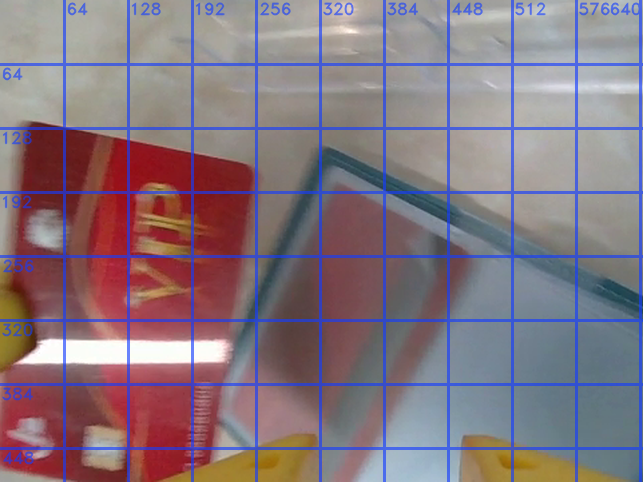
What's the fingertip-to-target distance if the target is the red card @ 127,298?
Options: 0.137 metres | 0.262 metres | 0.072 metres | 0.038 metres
0.072 metres
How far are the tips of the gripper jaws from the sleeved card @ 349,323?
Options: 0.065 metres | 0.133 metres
0.065 metres
